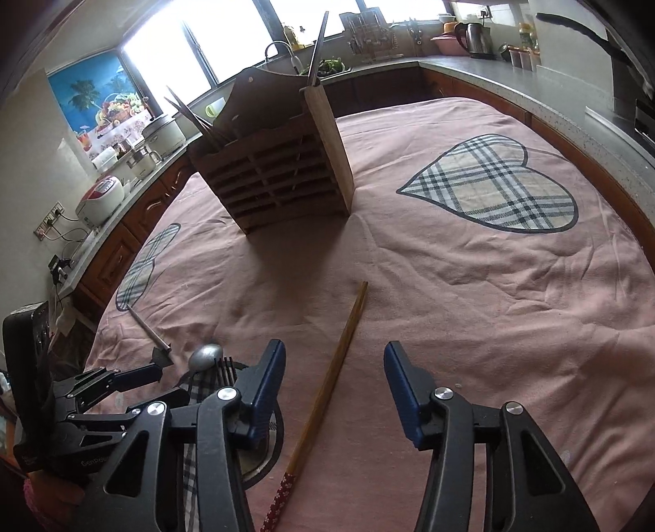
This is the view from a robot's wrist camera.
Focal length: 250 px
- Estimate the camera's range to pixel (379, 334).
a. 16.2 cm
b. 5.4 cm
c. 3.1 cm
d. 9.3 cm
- a.
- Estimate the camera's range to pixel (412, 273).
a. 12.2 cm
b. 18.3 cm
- b.
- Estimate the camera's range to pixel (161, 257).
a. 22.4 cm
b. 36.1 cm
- b.
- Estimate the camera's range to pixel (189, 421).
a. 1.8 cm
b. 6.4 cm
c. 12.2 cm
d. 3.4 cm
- b.
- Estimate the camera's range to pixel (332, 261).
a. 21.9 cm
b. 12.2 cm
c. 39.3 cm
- a.
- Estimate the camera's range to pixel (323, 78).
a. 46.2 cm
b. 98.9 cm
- b.
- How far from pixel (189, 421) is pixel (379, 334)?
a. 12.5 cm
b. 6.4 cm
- a.
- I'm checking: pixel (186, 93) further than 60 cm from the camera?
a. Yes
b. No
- a.
